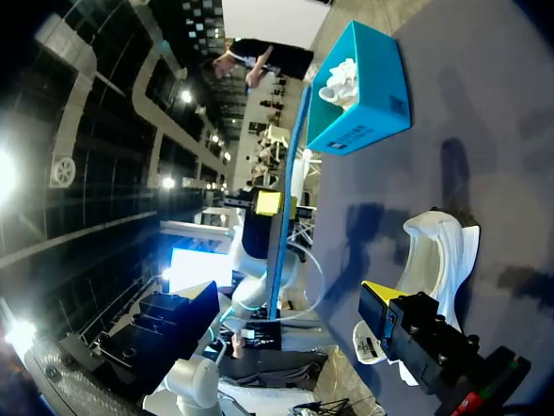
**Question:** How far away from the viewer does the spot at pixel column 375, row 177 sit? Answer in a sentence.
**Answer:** The spot at pixel column 375, row 177 has a depth from the camera of 0.469 m.

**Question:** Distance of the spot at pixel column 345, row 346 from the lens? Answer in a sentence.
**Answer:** Relative to the camera, the spot at pixel column 345, row 346 sits at a depth of 0.471 m.

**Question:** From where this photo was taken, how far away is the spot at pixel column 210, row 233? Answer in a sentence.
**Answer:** In this image, the depth of the spot at pixel column 210, row 233 is roughly 5.975 m.

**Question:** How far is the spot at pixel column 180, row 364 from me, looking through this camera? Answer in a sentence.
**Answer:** The z-distance from the camera to the spot at pixel column 180, row 364 is 0.285 m.

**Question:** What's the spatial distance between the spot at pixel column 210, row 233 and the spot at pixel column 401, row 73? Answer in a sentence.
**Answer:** From the spot at pixel column 210, row 233 to the spot at pixel column 401, row 73 it is 6.246 m.

